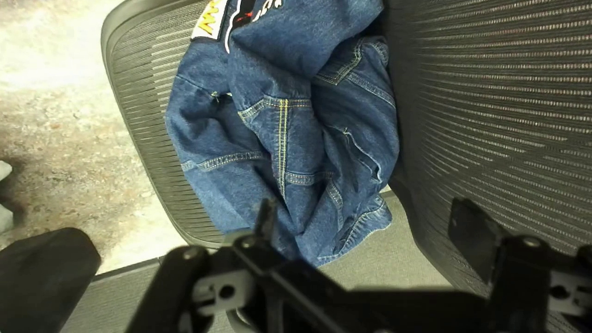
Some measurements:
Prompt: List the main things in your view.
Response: Denim garment, mesh chair, black gripper parts, floor

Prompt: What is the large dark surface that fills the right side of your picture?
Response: It is a black mesh panel that looks like the back of a chair.

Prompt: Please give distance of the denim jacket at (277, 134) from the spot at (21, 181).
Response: 114.2 centimeters

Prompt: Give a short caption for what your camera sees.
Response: Crumpled blue denim on a mesh chair

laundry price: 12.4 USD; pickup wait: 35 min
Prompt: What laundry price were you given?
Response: 12.4 USD

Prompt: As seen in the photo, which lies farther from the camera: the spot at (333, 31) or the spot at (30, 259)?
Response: the spot at (30, 259)

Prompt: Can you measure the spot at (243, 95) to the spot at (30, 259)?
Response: 99.6 centimeters

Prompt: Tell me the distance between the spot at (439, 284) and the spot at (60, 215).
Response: 139.2 centimeters

